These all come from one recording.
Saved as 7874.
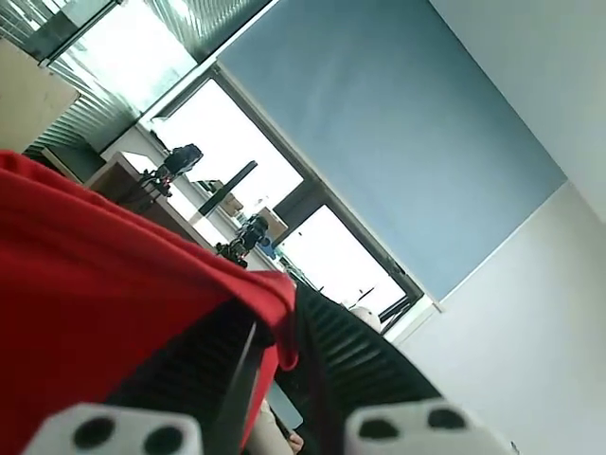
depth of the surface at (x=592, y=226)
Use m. Maybe 2.54 m.
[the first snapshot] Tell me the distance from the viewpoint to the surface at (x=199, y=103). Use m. Looks like 2.49 m.
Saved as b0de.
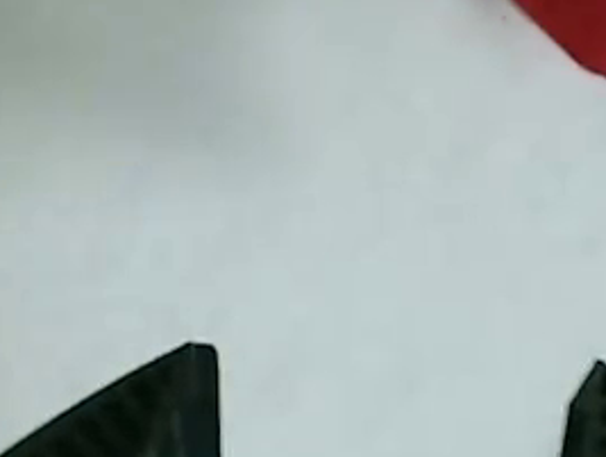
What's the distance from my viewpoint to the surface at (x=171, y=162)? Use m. It's about 0.17 m away.
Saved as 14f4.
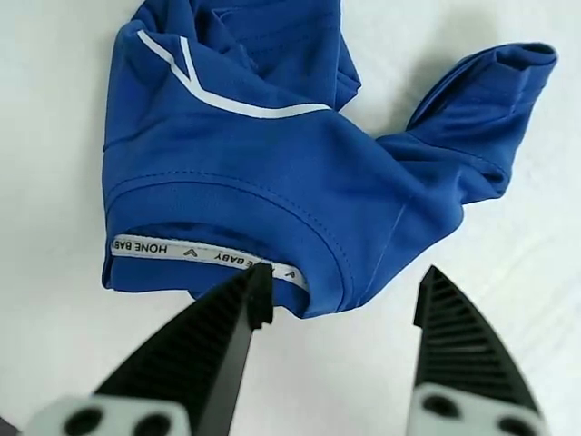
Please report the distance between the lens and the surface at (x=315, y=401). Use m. Somewhere near 0.23 m.
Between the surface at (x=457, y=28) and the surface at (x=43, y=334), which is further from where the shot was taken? It's the surface at (x=43, y=334).
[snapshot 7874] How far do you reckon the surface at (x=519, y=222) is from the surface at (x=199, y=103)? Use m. They're about 1.96 m apart.
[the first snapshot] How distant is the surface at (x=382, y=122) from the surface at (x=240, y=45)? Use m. Roughly 0.87 m in a straight line.
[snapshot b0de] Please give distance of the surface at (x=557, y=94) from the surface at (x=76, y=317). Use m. Around 0.09 m, point to point.
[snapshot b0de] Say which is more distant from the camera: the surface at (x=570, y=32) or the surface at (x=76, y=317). The surface at (x=76, y=317) is further away.
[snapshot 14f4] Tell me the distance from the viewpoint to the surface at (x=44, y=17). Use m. About 0.21 m.
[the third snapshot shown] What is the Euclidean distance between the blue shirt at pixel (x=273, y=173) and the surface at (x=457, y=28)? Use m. Best guess: 0.11 m.
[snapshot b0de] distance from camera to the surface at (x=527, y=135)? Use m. About 0.17 m.
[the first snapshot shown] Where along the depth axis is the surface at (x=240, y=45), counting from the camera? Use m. It's roughly 2.27 m from the lens.
